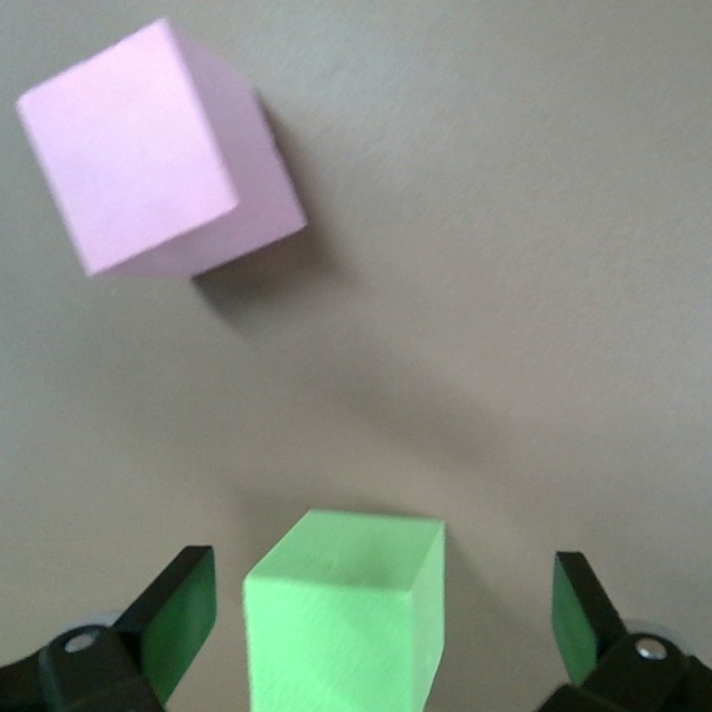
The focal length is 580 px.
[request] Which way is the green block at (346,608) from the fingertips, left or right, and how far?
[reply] 15 mm to the left.
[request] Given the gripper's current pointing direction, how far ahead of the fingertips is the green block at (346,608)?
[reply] 28 mm.
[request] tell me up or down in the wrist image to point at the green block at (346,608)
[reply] Down.
